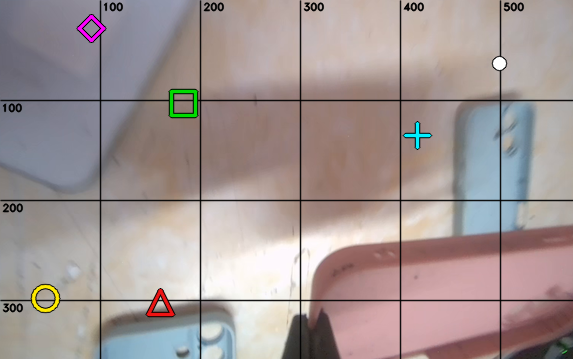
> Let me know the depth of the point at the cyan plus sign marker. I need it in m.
0.183 m
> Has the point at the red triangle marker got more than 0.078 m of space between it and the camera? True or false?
True
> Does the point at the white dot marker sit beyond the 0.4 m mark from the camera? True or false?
False
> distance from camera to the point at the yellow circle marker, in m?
0.145 m
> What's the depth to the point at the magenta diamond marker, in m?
0.129 m
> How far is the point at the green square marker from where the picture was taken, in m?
0.144 m
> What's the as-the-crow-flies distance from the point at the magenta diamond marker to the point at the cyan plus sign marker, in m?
0.198 m
